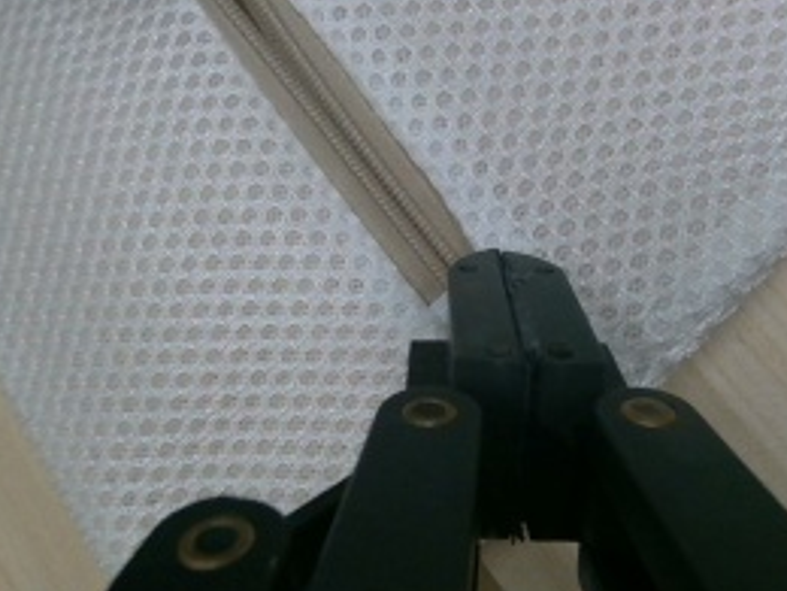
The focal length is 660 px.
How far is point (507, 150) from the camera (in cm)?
11.7
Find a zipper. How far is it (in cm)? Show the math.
Pixel: (322, 104)
Edges: (278, 107), (337, 64)
Size in pixels = sqrt((337 - 278)^2 + (107 - 64)^2) = 73 px
Physical size ≈ 1.4 cm
Distance from the camera = focal length * physical size / size in pixels = 660 * 1.4 / 73 = 12.7 cm
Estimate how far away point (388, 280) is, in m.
0.117
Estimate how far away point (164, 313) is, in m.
0.122
